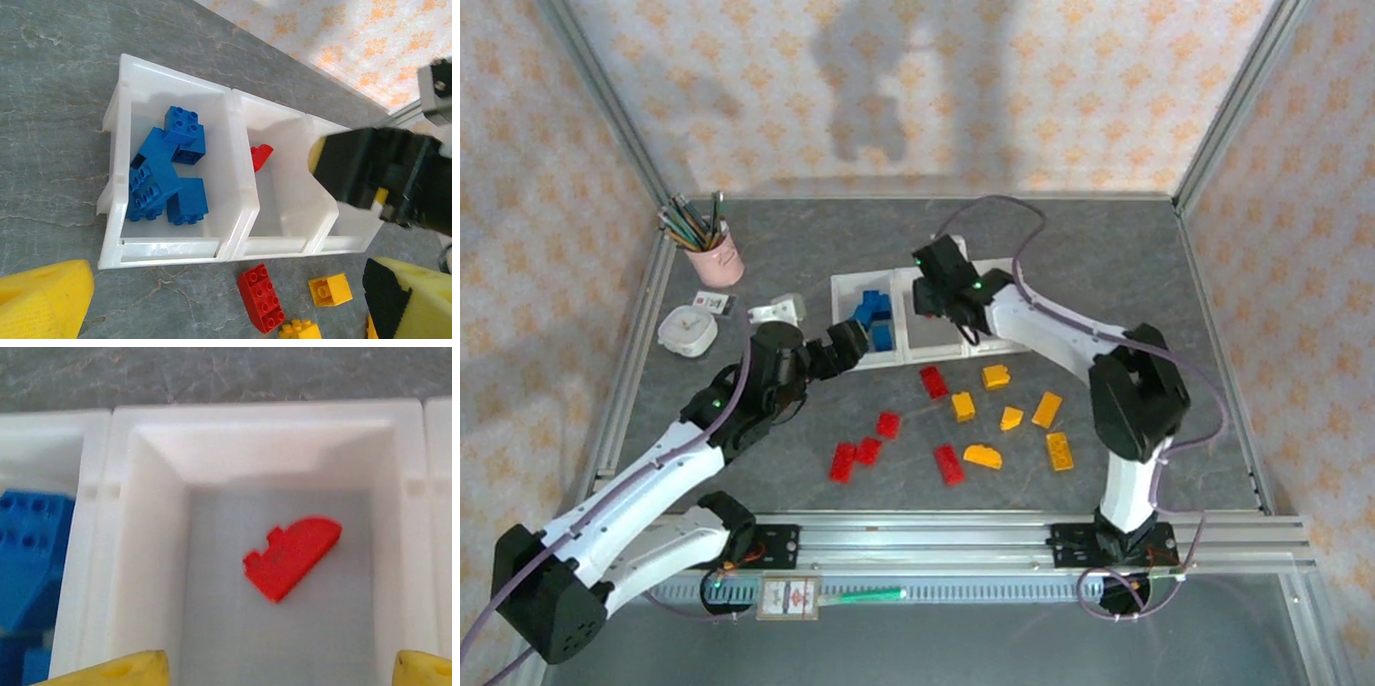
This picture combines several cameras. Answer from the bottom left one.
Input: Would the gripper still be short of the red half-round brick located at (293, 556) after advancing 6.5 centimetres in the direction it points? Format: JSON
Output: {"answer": true}
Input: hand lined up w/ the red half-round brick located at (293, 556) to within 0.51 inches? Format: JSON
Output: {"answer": false}
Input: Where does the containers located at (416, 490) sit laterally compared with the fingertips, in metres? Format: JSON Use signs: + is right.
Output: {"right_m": 0.047}
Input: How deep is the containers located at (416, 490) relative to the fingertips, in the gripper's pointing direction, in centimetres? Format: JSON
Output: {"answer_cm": 6.2}
